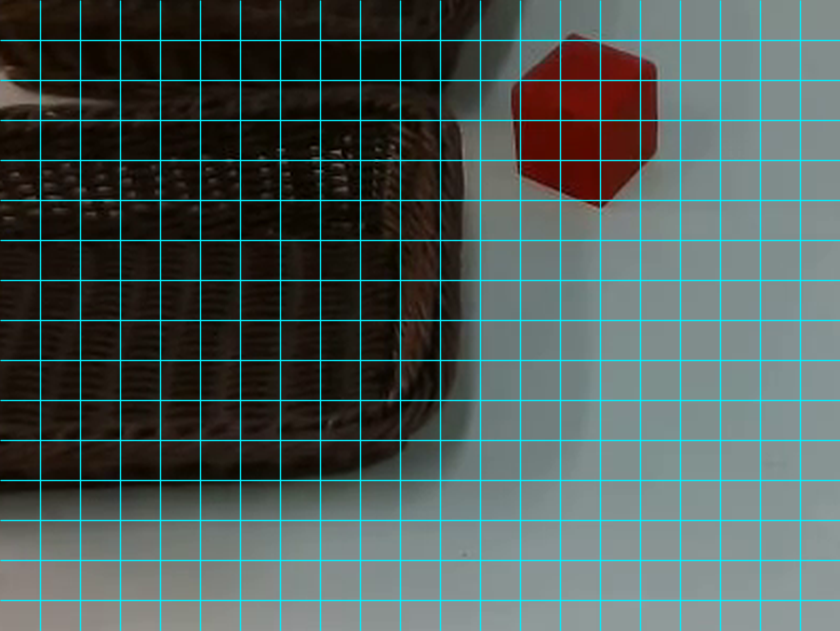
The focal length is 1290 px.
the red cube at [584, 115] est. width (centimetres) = 7.3
